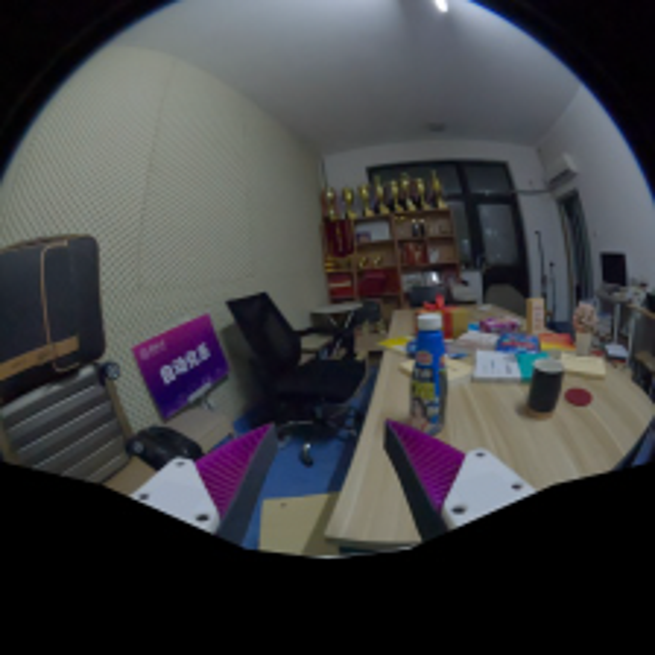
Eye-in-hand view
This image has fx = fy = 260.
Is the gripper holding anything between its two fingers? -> No, it's empty.
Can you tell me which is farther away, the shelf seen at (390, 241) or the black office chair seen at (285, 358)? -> Ranking the shelf seen at (390, 241) and the black office chair seen at (285, 358) by depth, the farther comes out as the shelf.
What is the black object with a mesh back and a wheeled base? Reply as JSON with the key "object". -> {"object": "office chair"}
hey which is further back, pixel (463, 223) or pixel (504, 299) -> Of pixel (463, 223) and pixel (504, 299), the more remote from the camera is pixel (463, 223).
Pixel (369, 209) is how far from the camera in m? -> The depth at pixel (369, 209) is 3.24 metres.
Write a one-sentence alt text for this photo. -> A fisheye view of a cluttered office, with a two-fingered gripper in front of a wooden table and a row of gold trophies on a bookcase behind.
